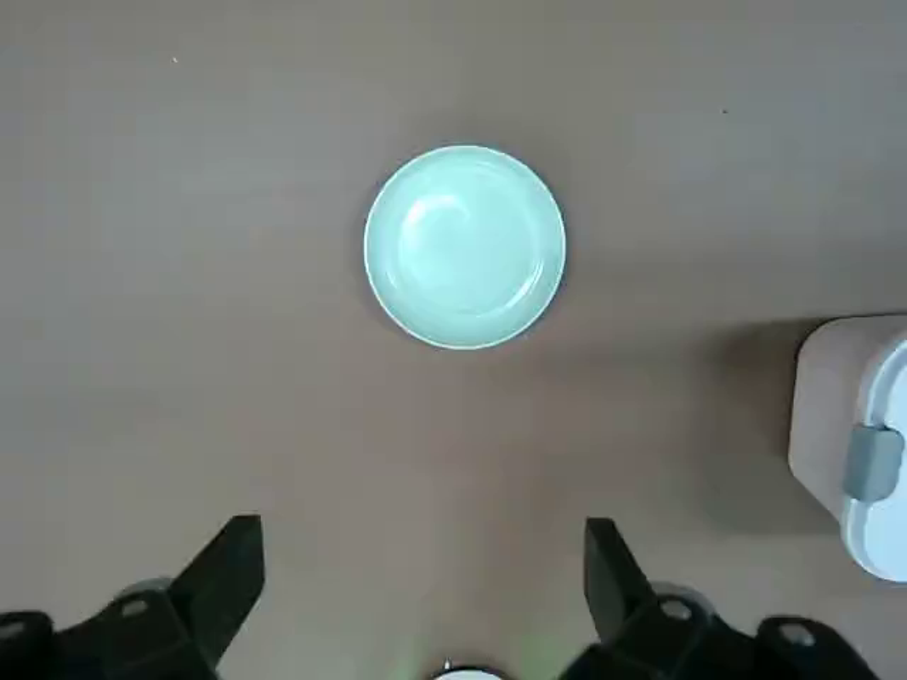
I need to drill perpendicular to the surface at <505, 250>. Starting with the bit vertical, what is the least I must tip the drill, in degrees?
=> 2°
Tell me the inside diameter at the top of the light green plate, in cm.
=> 18.4 centimeters
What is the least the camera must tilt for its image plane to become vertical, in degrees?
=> 78°
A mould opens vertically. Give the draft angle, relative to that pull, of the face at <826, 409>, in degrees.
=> 10°
